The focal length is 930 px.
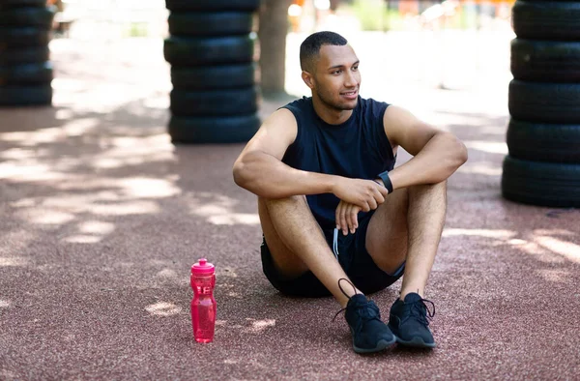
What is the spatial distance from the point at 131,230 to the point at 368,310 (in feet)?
8.90

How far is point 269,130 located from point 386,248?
77 centimetres

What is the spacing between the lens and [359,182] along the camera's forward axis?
4.05 m

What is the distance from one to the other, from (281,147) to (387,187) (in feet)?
1.75

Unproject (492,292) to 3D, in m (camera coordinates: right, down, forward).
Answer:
(1.02, 0.51, 4.67)

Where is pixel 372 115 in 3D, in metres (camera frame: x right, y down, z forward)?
(0.40, -0.36, 4.46)

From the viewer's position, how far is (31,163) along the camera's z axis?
28.7ft

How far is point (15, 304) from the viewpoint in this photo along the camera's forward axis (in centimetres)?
452

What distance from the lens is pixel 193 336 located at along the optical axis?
4.03 meters

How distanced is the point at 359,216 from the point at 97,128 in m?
7.21

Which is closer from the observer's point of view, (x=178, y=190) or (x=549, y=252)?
(x=549, y=252)

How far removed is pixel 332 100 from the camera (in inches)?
168

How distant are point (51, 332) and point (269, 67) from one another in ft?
33.3

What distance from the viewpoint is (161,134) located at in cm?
1057

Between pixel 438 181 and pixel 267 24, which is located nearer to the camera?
pixel 438 181

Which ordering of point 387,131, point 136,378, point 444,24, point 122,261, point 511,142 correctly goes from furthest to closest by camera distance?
1. point 444,24
2. point 511,142
3. point 122,261
4. point 387,131
5. point 136,378

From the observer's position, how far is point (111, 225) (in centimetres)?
629

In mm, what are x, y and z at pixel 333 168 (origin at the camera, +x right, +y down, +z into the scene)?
(204, -103, 4426)

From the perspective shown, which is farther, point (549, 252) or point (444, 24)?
point (444, 24)

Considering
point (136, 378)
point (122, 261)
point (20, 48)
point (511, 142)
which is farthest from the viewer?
point (20, 48)

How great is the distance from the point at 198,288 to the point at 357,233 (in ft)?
2.95

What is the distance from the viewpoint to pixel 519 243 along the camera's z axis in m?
5.70

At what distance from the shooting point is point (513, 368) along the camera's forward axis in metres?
3.62
